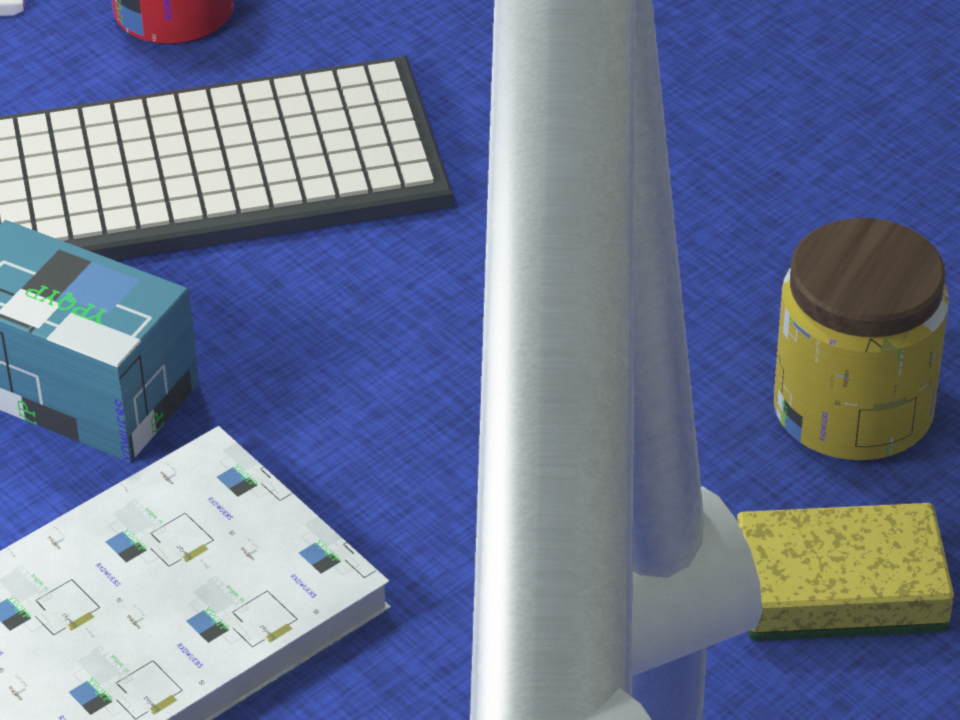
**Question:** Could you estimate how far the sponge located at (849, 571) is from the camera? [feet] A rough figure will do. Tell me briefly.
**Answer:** Looks like 5 feet.

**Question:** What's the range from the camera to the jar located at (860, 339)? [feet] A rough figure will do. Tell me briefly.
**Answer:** Estimated at 5 feet.

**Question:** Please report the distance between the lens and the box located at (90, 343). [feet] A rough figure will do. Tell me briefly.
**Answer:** Roughly 5 feet from the viewpoint.

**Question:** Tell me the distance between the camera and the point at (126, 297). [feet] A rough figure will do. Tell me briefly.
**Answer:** That's 5 feet.

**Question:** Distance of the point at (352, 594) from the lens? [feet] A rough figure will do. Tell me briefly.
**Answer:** Estimated at 5 feet.

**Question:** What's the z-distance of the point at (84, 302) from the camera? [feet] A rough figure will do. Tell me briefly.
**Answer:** It's roughly 5 feet from the lens.

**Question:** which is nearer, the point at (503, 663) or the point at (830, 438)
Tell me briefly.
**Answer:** That's the point at (503, 663).

